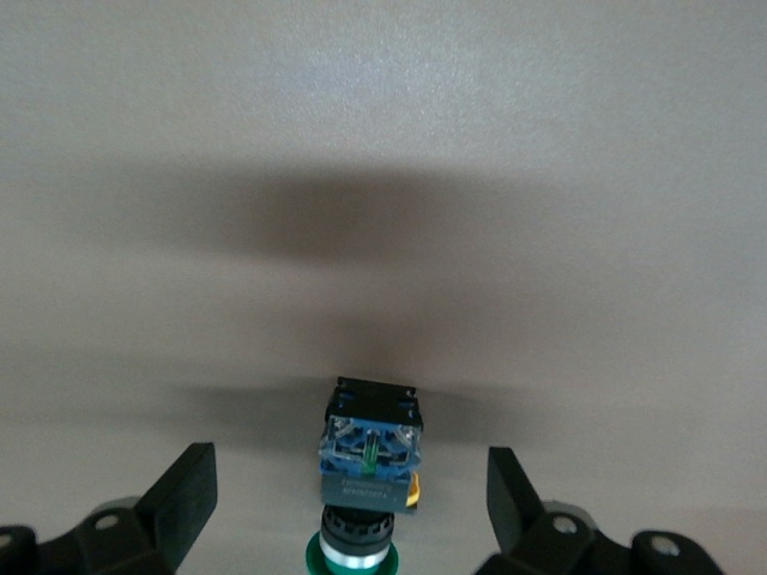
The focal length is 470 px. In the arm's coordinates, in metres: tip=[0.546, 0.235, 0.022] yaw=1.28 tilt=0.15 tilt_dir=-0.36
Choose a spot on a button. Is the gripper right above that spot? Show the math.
Button: at (366, 480)
Spot straight below the gripper: (356, 455)
Error right in the image ≈ 0.003 m
Error up in the image ≈ -0.011 m
Image right, in the arm's axes = (cos(yaw), sin(yaw)) = (cos(1.28), sin(1.28)) = (0.287, 0.958)
Image up, in the arm's axes = (-sin(yaw), cos(yaw)) = (-0.958, 0.287)
Move = error right × image right + error up × image up = 0.003 × (0.287, 0.958) + (-0.011) × (-0.958, 0.287) = (0.011, 0.000) m
Goal = tip + move = (0.546, 0.235) + (0.011, 0.000) = (0.557, 0.235) m
Distance to move = √(0.011² + 0.000²) = 0.011 m
Lined up (within 0.02 m)? 0.011 < 0.02, so yes
